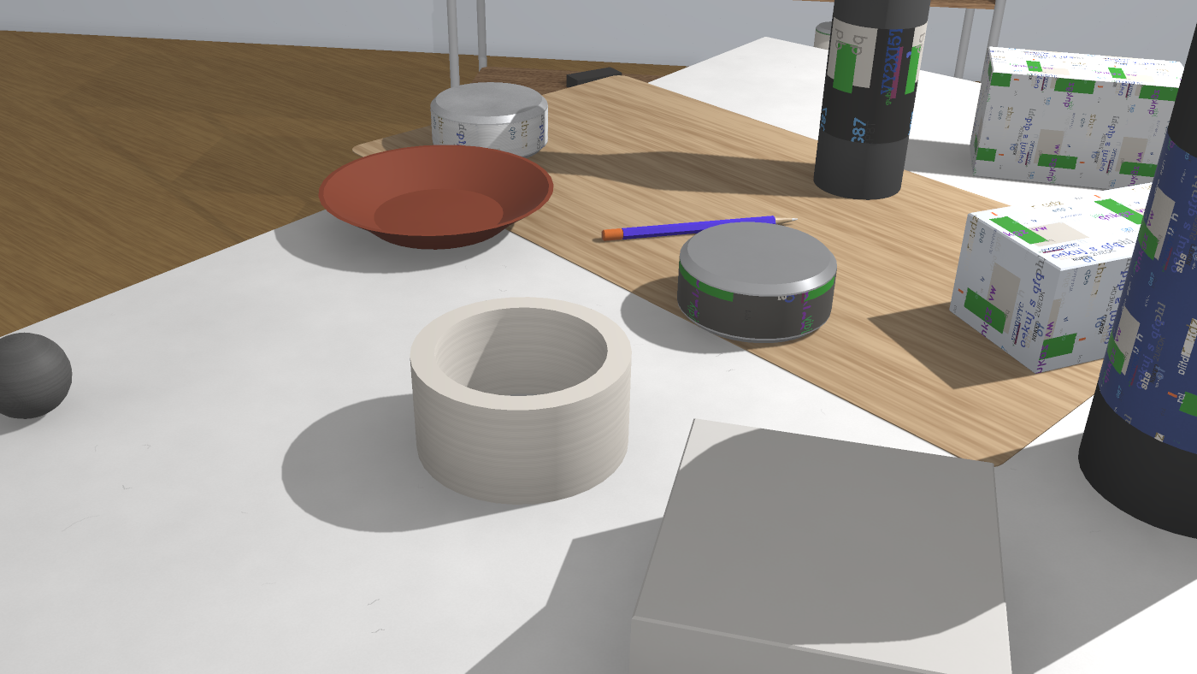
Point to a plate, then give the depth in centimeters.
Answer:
(436, 194), 76.3 centimeters

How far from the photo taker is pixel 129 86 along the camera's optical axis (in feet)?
12.545

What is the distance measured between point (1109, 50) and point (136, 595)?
412.0cm

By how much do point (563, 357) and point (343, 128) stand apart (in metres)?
3.128

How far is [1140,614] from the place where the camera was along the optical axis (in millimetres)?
439

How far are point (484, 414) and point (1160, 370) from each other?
0.889ft

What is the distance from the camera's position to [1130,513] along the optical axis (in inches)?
19.32

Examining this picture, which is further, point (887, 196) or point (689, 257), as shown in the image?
point (887, 196)

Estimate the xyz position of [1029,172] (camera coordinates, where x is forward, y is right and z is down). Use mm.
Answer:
(809, 302, -115)

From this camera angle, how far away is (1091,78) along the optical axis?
2.529ft

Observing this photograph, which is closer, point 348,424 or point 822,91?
point 348,424

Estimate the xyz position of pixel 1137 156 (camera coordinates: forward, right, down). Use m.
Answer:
(0.787, 0.367, -0.123)

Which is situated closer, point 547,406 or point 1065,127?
point 547,406

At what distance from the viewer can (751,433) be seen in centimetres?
45.5

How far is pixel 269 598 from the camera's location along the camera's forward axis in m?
0.439

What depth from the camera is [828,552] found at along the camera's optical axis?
394 millimetres

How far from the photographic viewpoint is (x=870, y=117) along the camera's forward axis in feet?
2.458

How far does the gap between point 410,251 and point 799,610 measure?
1.310 ft
